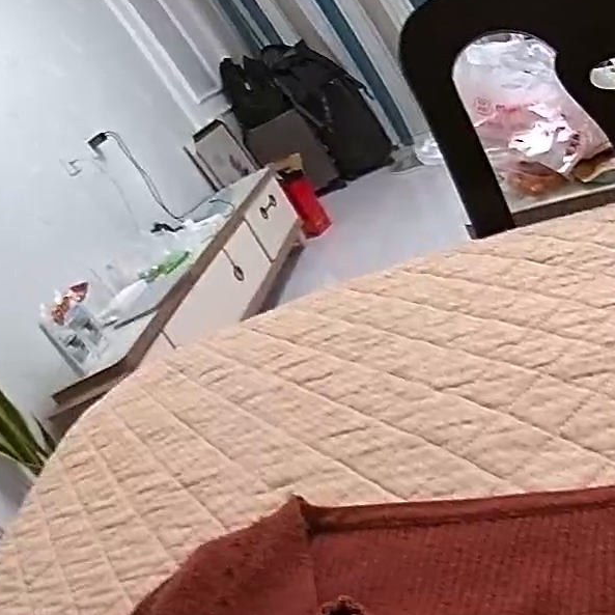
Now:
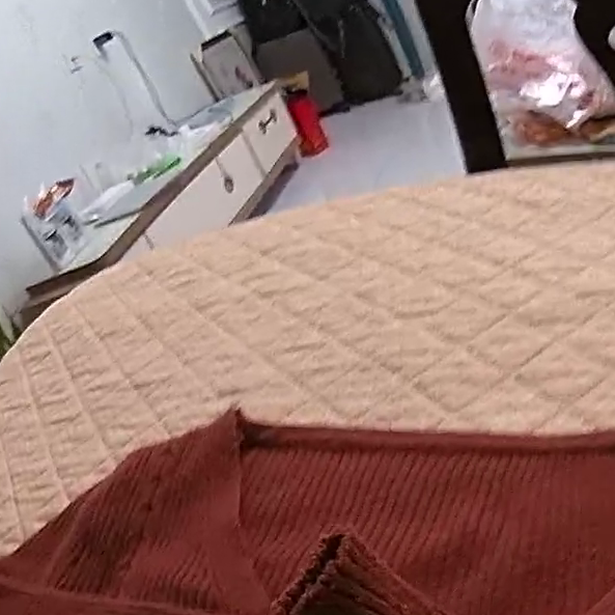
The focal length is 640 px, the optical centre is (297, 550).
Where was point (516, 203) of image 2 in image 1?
[531, 261]
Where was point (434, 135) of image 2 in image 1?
[432, 200]
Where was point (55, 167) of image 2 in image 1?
[67, 271]
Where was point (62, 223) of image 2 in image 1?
[81, 327]
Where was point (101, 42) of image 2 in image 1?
[96, 143]
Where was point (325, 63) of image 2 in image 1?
[315, 141]
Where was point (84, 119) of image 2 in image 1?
[89, 222]
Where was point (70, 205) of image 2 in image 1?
[86, 309]
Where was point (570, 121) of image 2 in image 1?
[562, 167]
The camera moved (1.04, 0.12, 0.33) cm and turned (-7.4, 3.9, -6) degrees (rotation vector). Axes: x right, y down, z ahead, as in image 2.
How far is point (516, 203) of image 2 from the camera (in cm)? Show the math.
Match in image 1: (531, 261)
Lens distortion: too large to triangulate
Estimated depth ≈ 31.2 cm
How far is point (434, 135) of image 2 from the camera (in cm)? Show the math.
Match in image 1: (432, 200)
Lens distortion: too large to triangulate
Estimated depth ≈ 230.1 cm
